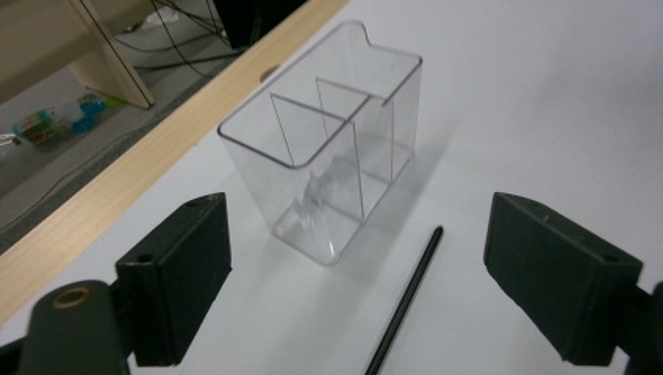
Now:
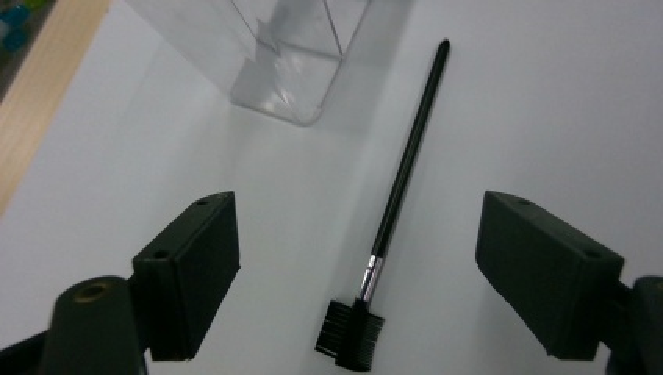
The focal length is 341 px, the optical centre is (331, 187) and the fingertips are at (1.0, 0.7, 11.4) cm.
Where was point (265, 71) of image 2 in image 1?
[304, 216]
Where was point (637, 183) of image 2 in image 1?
out of view
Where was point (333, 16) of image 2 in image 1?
[363, 191]
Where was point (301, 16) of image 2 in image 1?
[339, 184]
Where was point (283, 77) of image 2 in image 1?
[317, 224]
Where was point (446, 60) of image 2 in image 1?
[440, 240]
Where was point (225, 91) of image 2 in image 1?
[270, 224]
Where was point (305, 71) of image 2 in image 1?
[335, 224]
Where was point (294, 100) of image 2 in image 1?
[321, 244]
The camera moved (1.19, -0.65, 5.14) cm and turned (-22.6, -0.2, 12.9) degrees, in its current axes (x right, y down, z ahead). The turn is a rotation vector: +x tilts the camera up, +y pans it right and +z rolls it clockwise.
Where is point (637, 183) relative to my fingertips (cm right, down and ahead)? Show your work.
In image 1: out of view, so can't triangulate
Depth ≈ 14.0 cm
Right of the camera = (x - centre x) · depth / focal length = (637 - 331) · 14.0 / 341 = 12.6 cm
Down from the camera = (y - centre y) · depth / focal length = (183 - 187) · 14.0 / 341 = -0.2 cm
Offset = (right, down, depth) - fingertips = (12.6, -0.2, 14.0) - (1.0, 0.7, 11.4) = (11.6, -0.9, 2.6) cm
Between the fingers? no
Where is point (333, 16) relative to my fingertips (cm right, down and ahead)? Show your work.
In image 1: (363, 191)
Lens distortion: small
Corrected for the turn = (363, 191) rotated by (22.6, 0.2, -12.9) degrees = (351, 43)
Disparity in y = 43 - 16 = 27 px
Pixels from centre = 43 - 187 = -144 px
Depth = (focal length · move down - pixels from centre · move ahead) / disparity = (341 · (-0.65) - (-144) · 5.14) / 27 = (-221.65 - (-740.16)) / 27 = 518.51 / 27 = 19.2 cm
Right of the camera ≈ 0.1 cm
Down from the camera ≈ -9.8 cm
Offset = (right, down, depth) - fingertips = (0.1, -9.8, 19.2) - (1.0, 0.7, 11.4) = (-0.9, -10.5, 7.8) cm
Between the fingers? no
